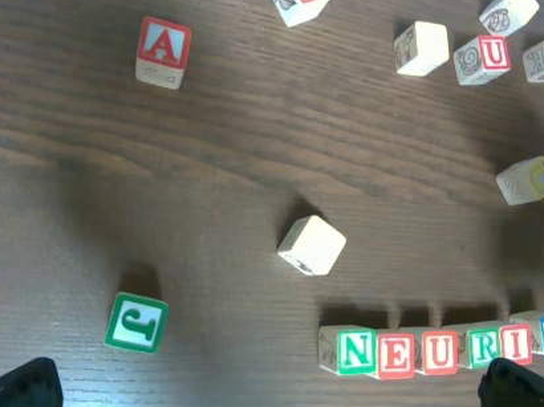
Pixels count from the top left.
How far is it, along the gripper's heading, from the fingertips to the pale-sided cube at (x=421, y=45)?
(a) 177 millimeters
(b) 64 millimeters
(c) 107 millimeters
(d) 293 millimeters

d

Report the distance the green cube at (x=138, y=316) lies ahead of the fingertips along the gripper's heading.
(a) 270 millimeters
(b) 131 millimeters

b

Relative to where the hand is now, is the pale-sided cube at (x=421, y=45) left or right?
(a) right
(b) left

a

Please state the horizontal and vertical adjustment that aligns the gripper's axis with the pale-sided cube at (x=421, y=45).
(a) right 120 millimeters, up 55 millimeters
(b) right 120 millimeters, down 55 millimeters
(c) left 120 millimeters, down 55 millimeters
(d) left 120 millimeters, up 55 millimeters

a

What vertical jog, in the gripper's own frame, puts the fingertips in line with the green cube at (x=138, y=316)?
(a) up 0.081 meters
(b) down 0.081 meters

b

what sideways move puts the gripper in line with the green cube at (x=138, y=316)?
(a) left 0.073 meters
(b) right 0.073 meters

a

